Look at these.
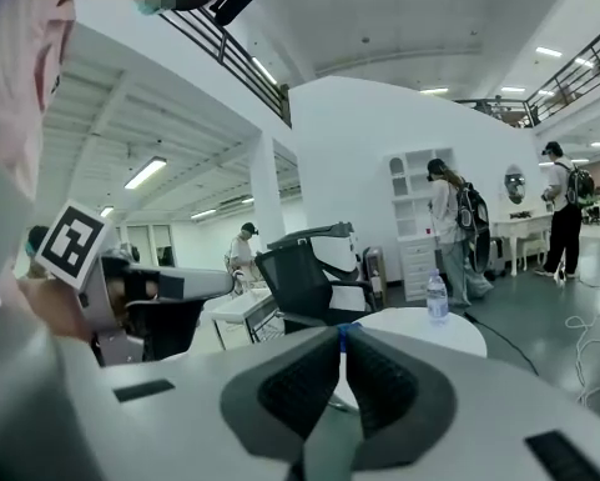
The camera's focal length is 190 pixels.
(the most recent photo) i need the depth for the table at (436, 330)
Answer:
0.47 m.
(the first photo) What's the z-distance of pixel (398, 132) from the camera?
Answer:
2.19 m.
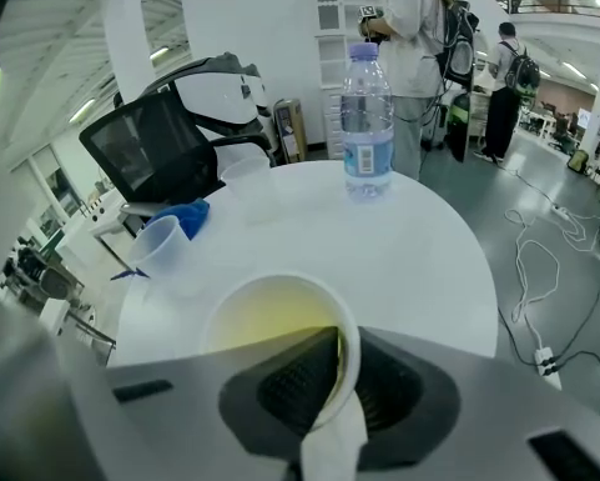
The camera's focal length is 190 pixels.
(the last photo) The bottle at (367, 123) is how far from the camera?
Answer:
0.18 m.
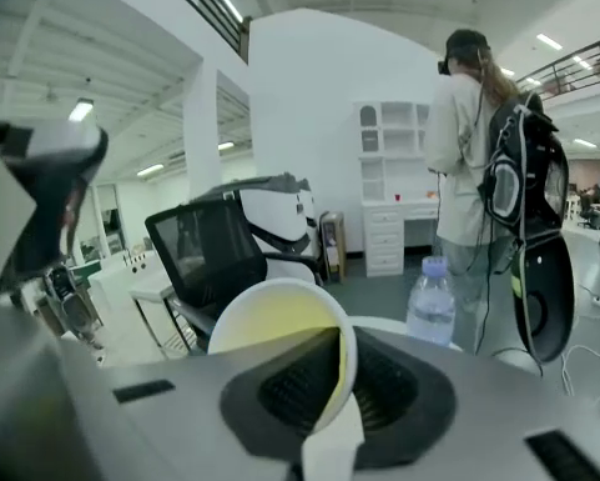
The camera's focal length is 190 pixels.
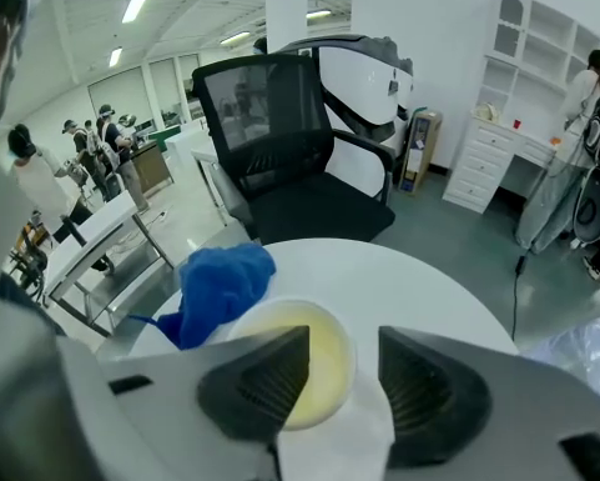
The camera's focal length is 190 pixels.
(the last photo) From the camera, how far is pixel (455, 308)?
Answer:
0.17 m.
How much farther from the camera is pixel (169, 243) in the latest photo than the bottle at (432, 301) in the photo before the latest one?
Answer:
1.48 m.
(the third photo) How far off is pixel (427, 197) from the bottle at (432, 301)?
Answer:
2.21 m.
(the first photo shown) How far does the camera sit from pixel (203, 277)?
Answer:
0.18 m.
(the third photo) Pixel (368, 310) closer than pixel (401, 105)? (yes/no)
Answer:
Yes.
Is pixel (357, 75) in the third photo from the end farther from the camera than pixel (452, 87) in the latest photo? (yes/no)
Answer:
No.
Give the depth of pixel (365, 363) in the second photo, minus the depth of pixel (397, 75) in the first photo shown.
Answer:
-4.17 m.
